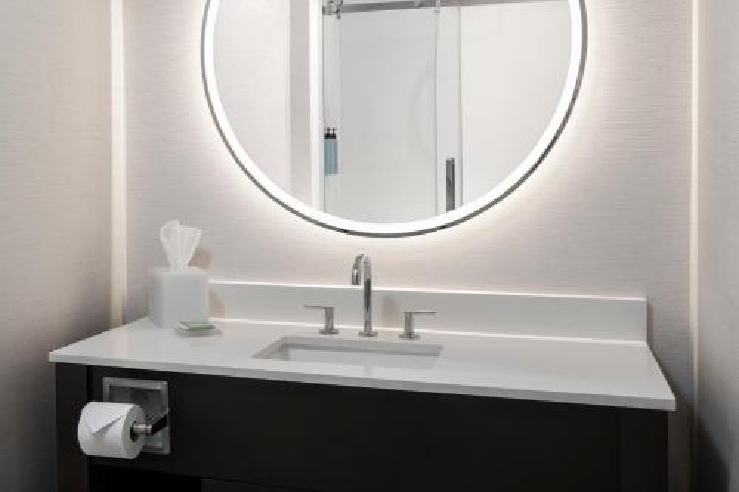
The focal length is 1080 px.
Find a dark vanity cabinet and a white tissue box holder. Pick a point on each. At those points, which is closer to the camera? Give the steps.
Dark vanity cabinet: pixel (362, 439), depth ≈ 199.3 cm
White tissue box holder: pixel (178, 296), depth ≈ 239.6 cm
Depths: 199.3 < 239.6
Closer: dark vanity cabinet
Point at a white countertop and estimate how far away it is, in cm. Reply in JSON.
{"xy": [448, 373], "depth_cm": 201.5}
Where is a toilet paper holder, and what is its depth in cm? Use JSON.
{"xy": [150, 407], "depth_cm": 214.8}
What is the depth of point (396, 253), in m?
2.423
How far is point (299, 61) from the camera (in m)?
2.481
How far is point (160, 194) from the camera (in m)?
2.583
